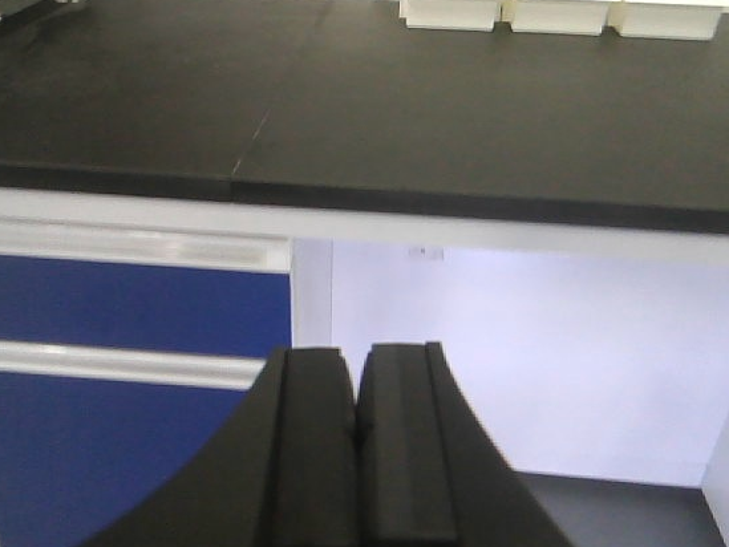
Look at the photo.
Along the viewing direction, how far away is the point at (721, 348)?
100.0cm.
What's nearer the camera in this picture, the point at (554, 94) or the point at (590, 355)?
The point at (554, 94).
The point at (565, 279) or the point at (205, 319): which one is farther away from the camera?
The point at (565, 279).
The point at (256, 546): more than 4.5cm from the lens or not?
Yes.
